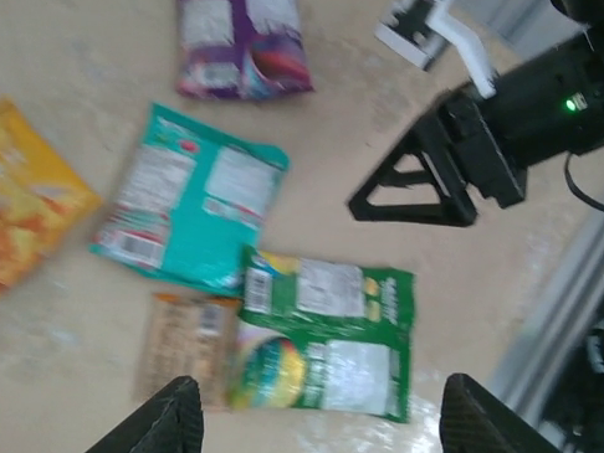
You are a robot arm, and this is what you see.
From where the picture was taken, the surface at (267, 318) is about 38.6 cm away.
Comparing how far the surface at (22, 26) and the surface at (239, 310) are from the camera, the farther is the surface at (22, 26).
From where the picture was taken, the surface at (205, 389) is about 37.8 cm away.
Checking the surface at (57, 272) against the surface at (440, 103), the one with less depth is the surface at (440, 103).
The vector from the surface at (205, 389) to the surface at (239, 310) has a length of 6.5 cm.
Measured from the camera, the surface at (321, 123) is 50.2 cm away.
